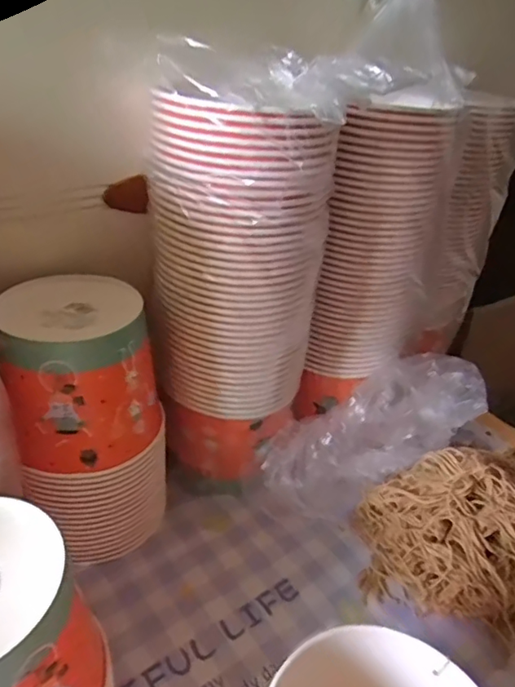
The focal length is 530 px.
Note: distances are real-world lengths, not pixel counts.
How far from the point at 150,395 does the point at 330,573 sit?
27.3 cm

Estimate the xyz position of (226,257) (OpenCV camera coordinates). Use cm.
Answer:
(-2.8, -7.6, 47.0)

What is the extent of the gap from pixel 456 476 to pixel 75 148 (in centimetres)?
52.0

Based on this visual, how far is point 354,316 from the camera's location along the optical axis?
0.61 metres

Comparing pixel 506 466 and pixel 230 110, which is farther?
pixel 506 466

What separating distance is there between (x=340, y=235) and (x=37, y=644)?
436 millimetres

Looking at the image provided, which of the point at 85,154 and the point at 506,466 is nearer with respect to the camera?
the point at 85,154

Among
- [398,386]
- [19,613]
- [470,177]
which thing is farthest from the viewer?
[470,177]

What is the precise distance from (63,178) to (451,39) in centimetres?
89.4

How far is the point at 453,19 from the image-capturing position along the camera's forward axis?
3.373 ft

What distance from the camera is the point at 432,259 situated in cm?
62.8

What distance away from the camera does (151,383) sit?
1.717ft

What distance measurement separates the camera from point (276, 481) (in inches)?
23.04

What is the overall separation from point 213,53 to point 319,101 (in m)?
0.13

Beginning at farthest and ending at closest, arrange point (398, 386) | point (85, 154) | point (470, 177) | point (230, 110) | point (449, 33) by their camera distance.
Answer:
point (449, 33)
point (470, 177)
point (398, 386)
point (85, 154)
point (230, 110)

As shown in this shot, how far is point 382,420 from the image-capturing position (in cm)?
61.1

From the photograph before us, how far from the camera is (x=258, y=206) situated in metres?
0.44

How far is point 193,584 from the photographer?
0.55 meters

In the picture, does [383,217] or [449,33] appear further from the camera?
[449,33]

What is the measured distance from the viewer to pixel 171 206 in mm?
466

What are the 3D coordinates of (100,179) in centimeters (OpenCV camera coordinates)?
(-15.8, -16.6, 53.6)

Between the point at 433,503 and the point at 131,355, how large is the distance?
0.35 metres

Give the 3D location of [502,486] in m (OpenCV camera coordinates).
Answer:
(0.263, 0.153, 0.571)
